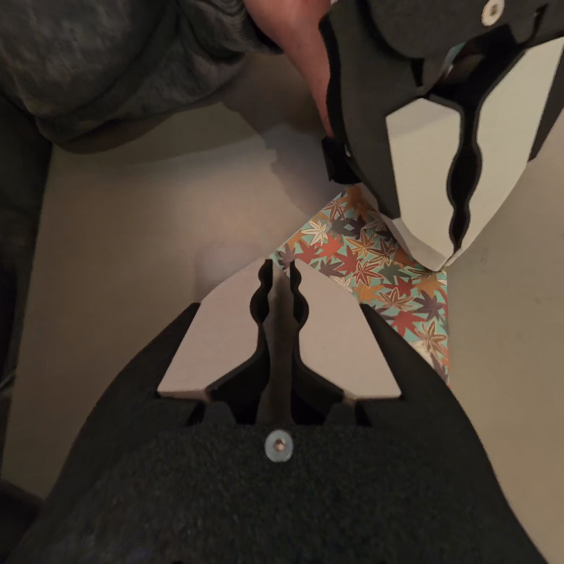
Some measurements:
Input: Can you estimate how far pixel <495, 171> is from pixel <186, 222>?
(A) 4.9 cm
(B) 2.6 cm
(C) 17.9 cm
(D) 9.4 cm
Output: (C)
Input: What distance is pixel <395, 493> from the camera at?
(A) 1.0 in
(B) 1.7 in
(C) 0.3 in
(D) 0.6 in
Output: (B)
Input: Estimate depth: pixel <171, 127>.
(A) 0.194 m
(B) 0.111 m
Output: (A)
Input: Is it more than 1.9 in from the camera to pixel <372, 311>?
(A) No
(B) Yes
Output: (B)
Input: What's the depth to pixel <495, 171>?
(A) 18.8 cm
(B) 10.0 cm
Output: (B)
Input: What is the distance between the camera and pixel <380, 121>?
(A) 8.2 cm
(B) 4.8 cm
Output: (A)
